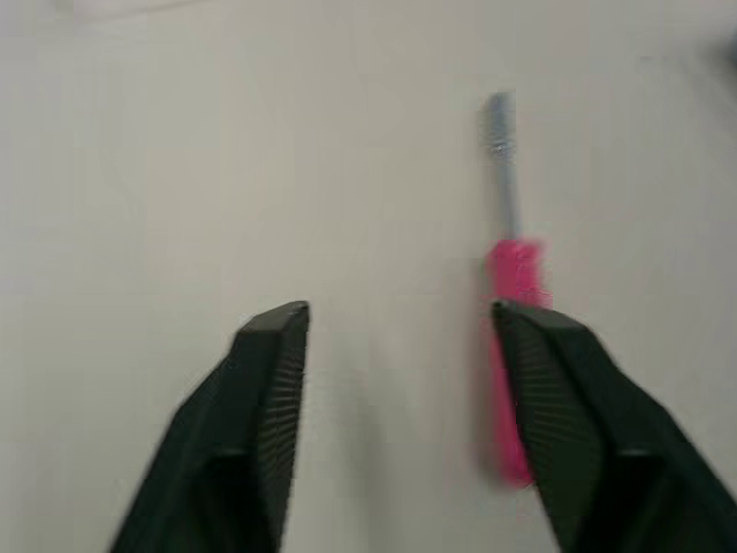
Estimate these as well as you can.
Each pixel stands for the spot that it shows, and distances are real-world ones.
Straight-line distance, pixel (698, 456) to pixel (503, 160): 167 millimetres.
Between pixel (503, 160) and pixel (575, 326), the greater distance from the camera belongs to pixel (503, 160).
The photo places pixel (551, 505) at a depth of 75 millimetres.
